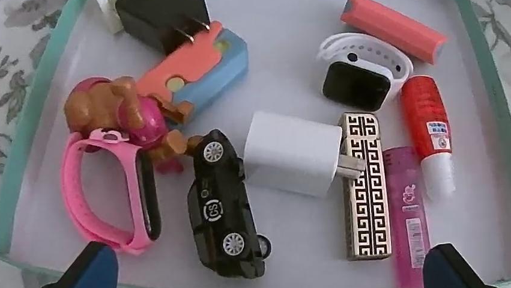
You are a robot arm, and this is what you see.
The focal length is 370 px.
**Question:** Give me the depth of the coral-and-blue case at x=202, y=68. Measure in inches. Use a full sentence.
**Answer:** The z-distance from the camera to the coral-and-blue case at x=202, y=68 is 8in.

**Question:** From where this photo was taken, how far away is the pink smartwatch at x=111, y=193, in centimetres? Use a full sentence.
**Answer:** In camera coordinates, the pink smartwatch at x=111, y=193 has a depth of 20cm.

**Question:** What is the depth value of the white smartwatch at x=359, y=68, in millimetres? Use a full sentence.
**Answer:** The camera sees the white smartwatch at x=359, y=68 at a depth of 198mm.

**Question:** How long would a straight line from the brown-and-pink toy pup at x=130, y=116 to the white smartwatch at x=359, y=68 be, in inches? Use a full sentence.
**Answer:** A string stretched from the brown-and-pink toy pup at x=130, y=116 to the white smartwatch at x=359, y=68 would measure 5in.

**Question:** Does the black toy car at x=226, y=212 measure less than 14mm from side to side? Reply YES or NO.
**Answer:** NO

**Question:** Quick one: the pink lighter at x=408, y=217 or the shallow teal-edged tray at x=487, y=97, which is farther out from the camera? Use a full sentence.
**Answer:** Comparing how far the shallow teal-edged tray at x=487, y=97 and the pink lighter at x=408, y=217 are from the camera, the farther is the shallow teal-edged tray.

